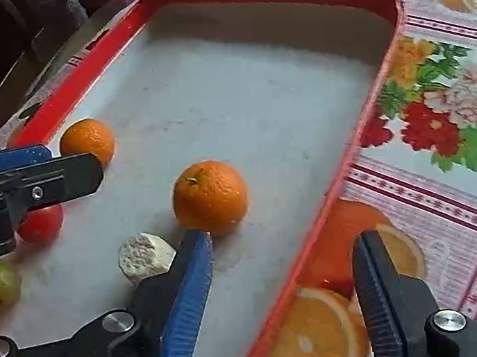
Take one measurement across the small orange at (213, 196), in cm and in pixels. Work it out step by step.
Physical span ≈ 3.4 cm
Edges: (173, 187), (247, 205)
Span in pixels = √((247 - 173)² + (205 - 187)²) = 76 px
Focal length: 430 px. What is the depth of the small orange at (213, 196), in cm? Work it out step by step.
Depth = focal length × physical span / span in pixels = 430 × 3.4 / 76 = 19.2 cm
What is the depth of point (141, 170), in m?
0.236
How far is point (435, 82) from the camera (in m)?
0.226
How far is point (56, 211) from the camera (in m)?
0.213
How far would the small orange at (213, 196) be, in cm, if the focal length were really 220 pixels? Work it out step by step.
Depth = focal length × physical span / span in pixels = 220 × 3.4 / 76 = 9.8 cm
